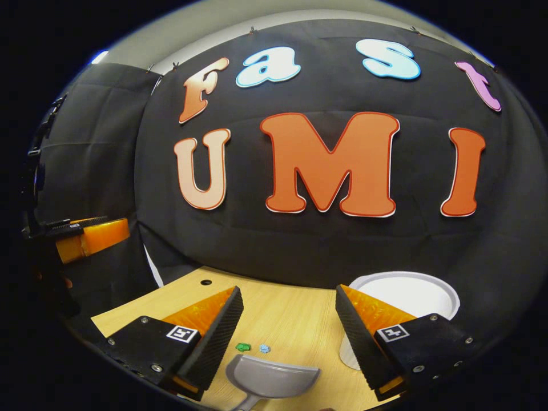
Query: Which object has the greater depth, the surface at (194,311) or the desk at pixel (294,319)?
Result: the desk at pixel (294,319)
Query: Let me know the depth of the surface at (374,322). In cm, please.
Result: ~7.3 cm
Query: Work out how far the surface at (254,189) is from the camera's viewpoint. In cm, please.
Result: ~54.1 cm
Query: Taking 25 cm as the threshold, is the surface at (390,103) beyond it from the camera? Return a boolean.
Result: true
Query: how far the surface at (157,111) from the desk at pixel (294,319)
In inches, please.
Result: ~43.5 in
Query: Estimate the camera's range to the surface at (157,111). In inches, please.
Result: ~26.5 in
